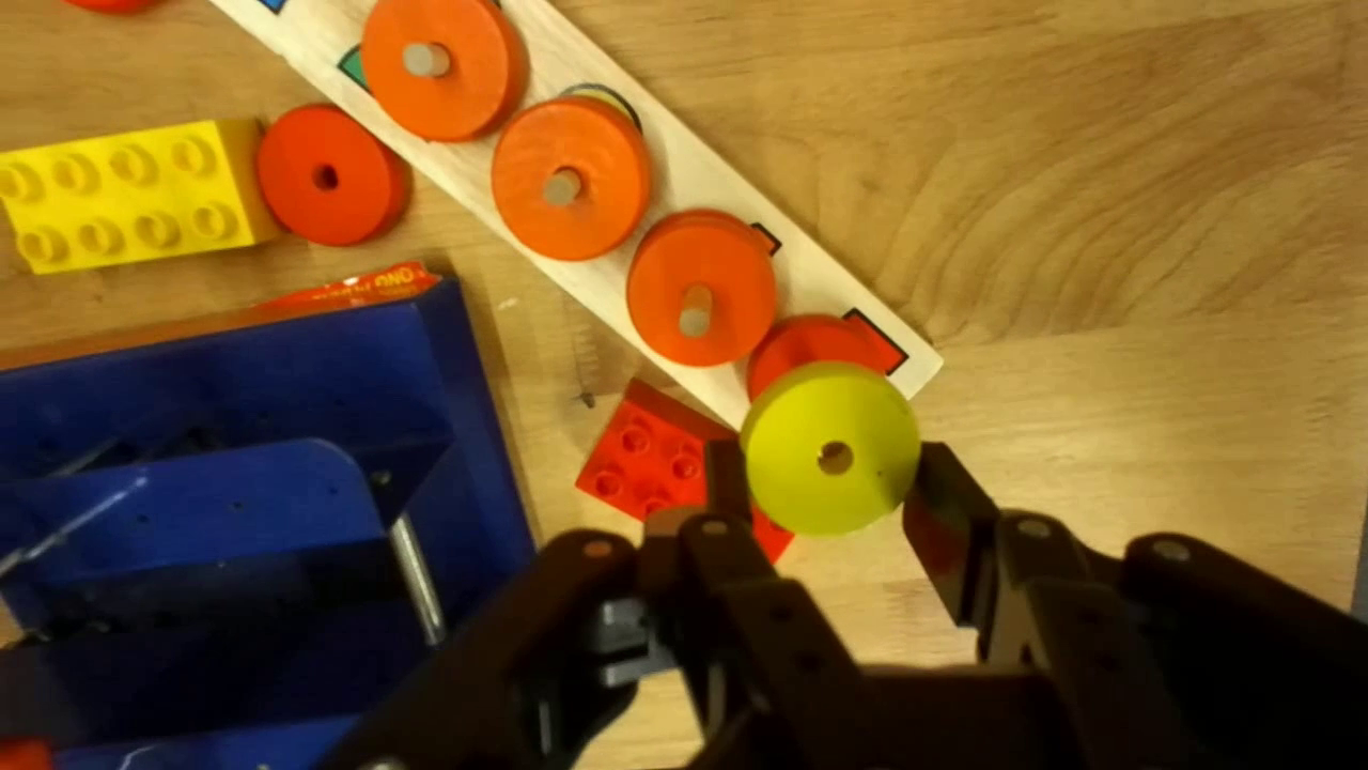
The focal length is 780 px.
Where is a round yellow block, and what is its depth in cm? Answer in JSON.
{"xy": [813, 492], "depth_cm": 16.0}
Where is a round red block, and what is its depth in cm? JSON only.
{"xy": [808, 341], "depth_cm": 20.5}
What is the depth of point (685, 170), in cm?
20.3
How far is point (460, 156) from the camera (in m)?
0.205
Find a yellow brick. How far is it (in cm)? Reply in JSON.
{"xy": [129, 193], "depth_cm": 20.4}
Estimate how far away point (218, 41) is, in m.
0.206
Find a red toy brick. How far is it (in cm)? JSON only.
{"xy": [642, 453], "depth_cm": 22.3}
